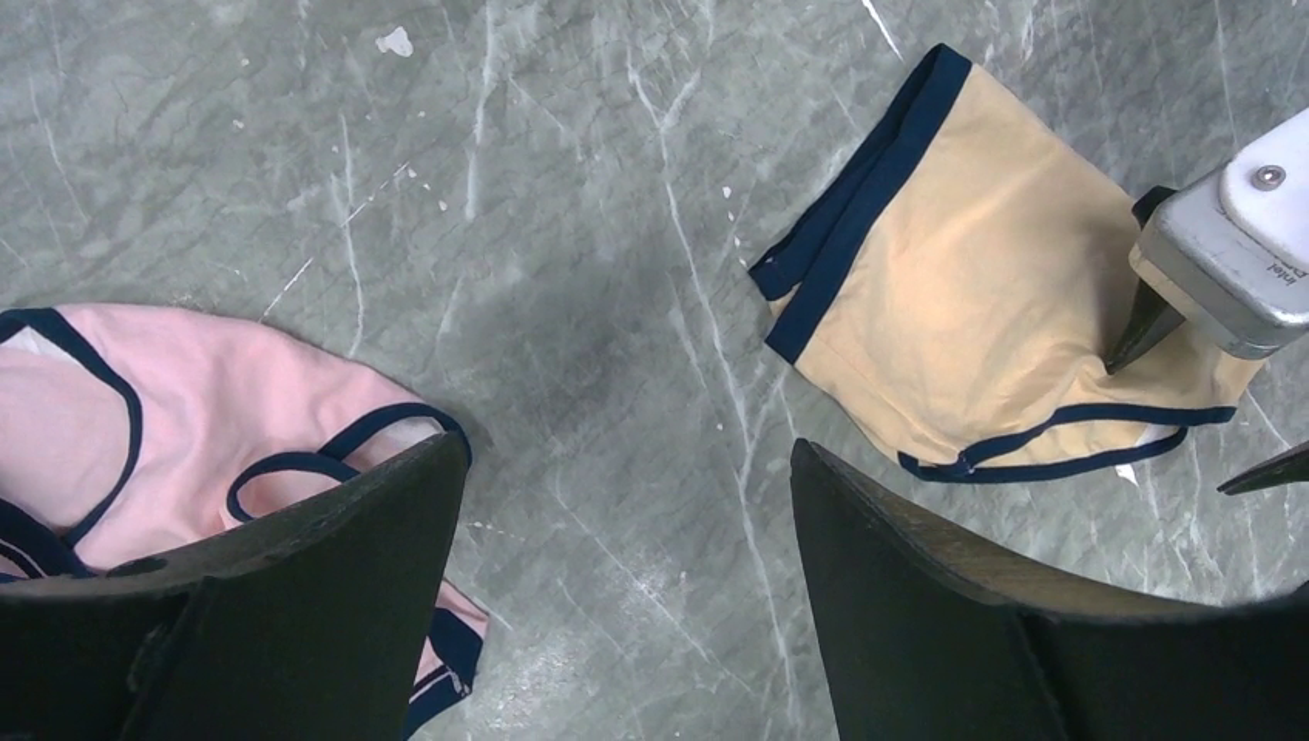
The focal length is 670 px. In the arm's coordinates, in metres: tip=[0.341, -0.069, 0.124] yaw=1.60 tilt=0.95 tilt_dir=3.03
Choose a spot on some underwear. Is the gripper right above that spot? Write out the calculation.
Underwear: pixel (947, 278)
Going straight down, the gripper lands at: (581, 431)
Error right in the image ≈ 0.152 m
Error up in the image ≈ 0.066 m
Image right, in the arm's axes = (cos(yaw), sin(yaw)) = (cos(1.60), sin(1.60)) = (-0.029, 1.000)
Image up, in the arm's axes = (-sin(yaw), cos(yaw)) = (-1.000, -0.029)
Move = error right × image right + error up × image up = 0.152 × (-0.029, 1.000) + 0.066 × (-1.000, -0.029) = (-0.070, 0.150) m
New position = tip + move = (0.341, -0.069) + (-0.070, 0.150) = (0.271, 0.081) m
Length of the move = √((-0.070)² + 0.150²) = 0.166 m
Lined up (within 0.02 m)? 0.166 ≥ 0.02, so no
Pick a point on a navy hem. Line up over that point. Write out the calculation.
Navy hem: pixel (806, 261)
Going straight down, the gripper lands at: (581, 431)
Error right in the image ≈ 0.089 m
Error up in the image ≈ 0.069 m
Image right, in the arm's axes = (cos(yaw), sin(yaw)) = (cos(1.60), sin(1.60)) = (-0.029, 1.000)
Image up, in the arm's axes = (-sin(yaw), cos(yaw)) = (-1.000, -0.029)
Move = error right × image right + error up × image up = 0.089 × (-0.029, 1.000) + 0.069 × (-1.000, -0.029) = (-0.072, 0.087) m
New position = tip + move = (0.341, -0.069) + (-0.072, 0.087) = (0.269, 0.018) m
Length of the move = √((-0.072)² + 0.087²) = 0.113 m
Lined up to begin with (within 0.02 m)? 0.113 ≥ 0.02, so no
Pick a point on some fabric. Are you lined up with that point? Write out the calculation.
Fabric: pixel (184, 420)
Going straight down, the gripper lands at: (581, 431)
Error right in the image ≈ -0.130 m
Error up in the image ≈ 0.004 m
Image right, in the arm's axes = (cos(yaw), sin(yaw)) = (cos(1.60), sin(1.60)) = (-0.029, 1.000)
Image up, in the arm's axes = (-sin(yaw), cos(yaw)) = (-1.000, -0.029)
Move = error right × image right + error up × image up = -0.130 × (-0.029, 1.000) + 0.004 × (-1.000, -0.029) = (0.000, -0.130) m
New position = tip + move = (0.341, -0.069) + (0.000, -0.130) = (0.341, -0.199) m
Length of the move = √(0.000² + (-0.130)²) = 0.130 m
Lined up (within 0.02 m)? 0.130 ≥ 0.02, so no
